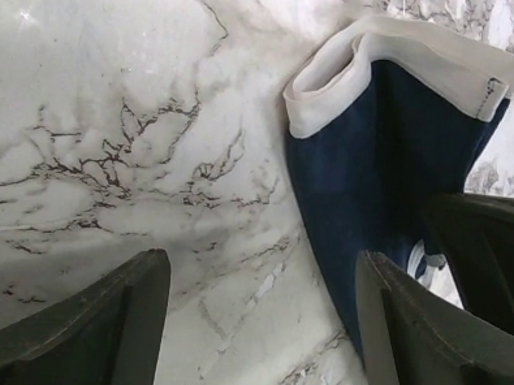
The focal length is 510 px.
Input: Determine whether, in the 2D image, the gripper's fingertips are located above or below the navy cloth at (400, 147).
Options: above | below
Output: below
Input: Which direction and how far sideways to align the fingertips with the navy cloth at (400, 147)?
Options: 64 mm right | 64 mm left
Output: 64 mm right
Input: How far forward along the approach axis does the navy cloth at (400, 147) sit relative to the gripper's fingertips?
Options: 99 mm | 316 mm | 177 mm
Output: 99 mm
